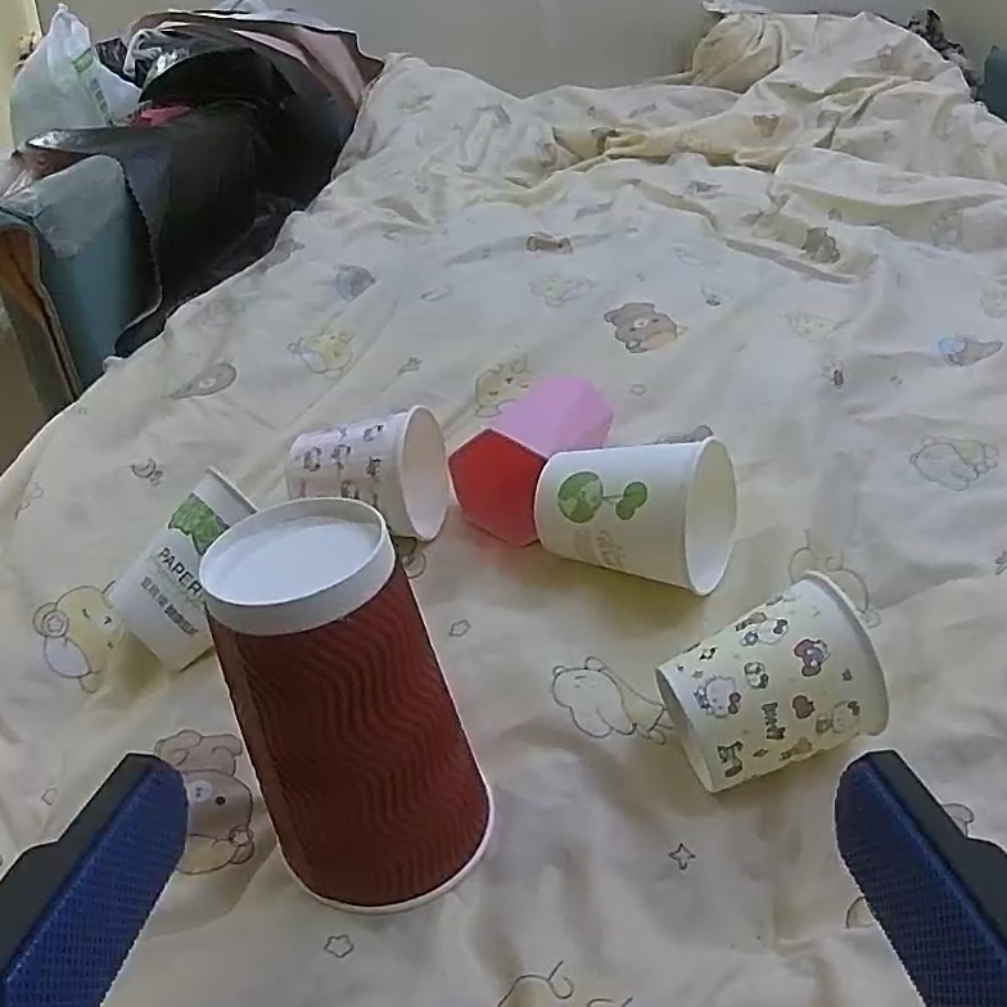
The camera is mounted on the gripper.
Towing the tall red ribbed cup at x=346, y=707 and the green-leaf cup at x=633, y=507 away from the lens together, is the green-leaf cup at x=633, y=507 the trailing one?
no
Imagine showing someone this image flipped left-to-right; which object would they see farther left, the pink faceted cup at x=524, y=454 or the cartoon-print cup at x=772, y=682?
the cartoon-print cup
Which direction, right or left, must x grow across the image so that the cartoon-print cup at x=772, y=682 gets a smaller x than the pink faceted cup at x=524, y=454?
left
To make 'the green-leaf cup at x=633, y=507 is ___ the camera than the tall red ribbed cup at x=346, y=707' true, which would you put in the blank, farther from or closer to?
farther from
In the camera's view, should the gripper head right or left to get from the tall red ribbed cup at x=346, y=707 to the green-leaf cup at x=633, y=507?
right
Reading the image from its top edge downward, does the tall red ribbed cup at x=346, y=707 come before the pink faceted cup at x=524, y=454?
no
